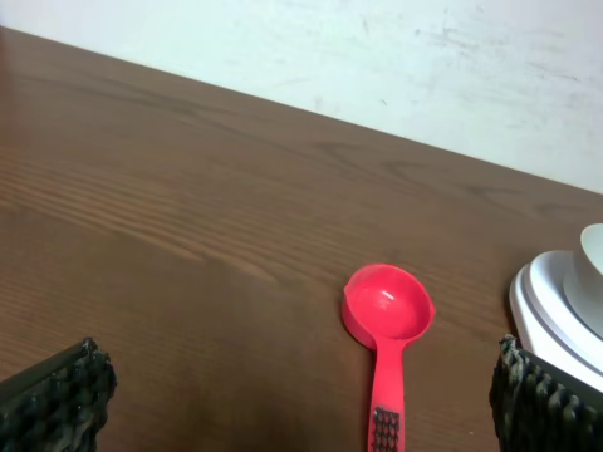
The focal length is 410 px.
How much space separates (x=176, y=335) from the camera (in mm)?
269

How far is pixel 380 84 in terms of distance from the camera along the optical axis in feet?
1.840

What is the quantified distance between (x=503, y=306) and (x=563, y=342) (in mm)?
62

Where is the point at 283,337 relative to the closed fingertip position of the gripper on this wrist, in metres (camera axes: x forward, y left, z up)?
(0.190, 0.013, -0.044)

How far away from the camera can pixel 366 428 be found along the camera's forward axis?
245 mm

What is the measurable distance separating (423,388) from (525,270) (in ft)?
0.521

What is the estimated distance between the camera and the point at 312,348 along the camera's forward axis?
0.927 ft

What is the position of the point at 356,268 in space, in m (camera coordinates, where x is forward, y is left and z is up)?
(0.355, -0.047, -0.037)

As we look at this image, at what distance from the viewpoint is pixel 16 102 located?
0.458m

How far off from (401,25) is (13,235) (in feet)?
1.567

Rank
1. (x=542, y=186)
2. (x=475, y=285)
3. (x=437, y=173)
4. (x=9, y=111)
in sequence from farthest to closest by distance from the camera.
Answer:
(x=542, y=186), (x=437, y=173), (x=9, y=111), (x=475, y=285)

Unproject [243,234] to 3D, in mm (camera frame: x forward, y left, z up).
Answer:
(360, 51, -7)

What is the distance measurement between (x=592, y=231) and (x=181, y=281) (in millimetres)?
328

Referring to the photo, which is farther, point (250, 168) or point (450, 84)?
point (450, 84)

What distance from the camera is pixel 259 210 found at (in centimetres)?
39.2

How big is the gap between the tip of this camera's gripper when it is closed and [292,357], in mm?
187

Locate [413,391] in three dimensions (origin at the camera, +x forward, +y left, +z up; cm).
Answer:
(27.2, -7.5, -11.1)

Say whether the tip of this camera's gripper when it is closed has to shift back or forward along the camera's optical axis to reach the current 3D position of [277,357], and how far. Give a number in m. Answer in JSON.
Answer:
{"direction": "forward", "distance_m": 0.177}

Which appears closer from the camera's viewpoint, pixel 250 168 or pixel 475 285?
pixel 475 285

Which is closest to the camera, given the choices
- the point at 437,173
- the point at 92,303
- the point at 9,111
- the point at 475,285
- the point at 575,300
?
the point at 92,303

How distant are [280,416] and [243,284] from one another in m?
0.106

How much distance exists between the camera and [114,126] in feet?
1.510

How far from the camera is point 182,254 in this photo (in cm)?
32.8

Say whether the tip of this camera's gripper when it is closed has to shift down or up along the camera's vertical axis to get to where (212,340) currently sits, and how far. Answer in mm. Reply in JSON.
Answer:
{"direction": "down", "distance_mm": 43}

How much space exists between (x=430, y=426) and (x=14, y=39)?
0.725m

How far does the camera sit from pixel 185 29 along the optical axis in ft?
1.845

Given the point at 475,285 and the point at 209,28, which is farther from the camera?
the point at 209,28
